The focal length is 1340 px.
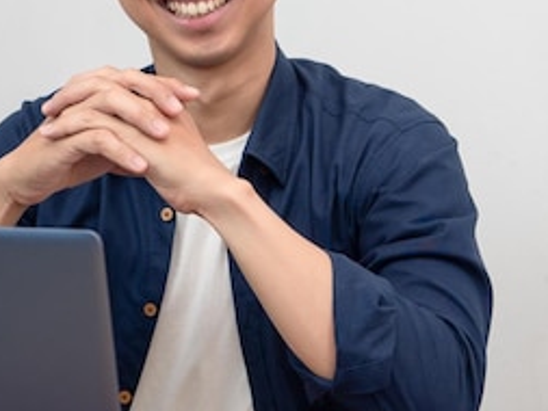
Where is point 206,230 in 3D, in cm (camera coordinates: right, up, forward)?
(-8, -3, 164)

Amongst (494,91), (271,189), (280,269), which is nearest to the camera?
(280,269)

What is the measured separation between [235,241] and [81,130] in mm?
201

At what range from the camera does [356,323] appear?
50.0 inches

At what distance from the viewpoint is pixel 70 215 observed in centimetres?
166

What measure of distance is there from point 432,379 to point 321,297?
133 mm

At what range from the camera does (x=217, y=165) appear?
1.31 metres

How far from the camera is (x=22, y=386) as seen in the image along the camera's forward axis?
91cm

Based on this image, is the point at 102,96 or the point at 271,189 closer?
the point at 102,96

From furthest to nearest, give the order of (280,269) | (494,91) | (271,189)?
(494,91) → (271,189) → (280,269)

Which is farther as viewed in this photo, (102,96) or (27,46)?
(27,46)

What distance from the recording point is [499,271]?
2320 mm

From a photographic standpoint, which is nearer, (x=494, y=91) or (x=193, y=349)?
(x=193, y=349)

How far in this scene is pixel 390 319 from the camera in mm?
1292

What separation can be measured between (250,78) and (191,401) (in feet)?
1.30

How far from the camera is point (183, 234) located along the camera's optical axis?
1.64 metres

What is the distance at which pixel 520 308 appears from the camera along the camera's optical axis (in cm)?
232

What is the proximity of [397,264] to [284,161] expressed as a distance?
0.23 meters

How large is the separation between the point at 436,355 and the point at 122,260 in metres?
0.47

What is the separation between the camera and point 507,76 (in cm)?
225

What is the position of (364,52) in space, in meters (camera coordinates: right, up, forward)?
(0.16, 0.27, 2.33)

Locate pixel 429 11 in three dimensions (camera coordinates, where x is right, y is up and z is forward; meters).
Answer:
(0.27, 0.33, 2.29)

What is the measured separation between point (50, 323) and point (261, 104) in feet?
2.66
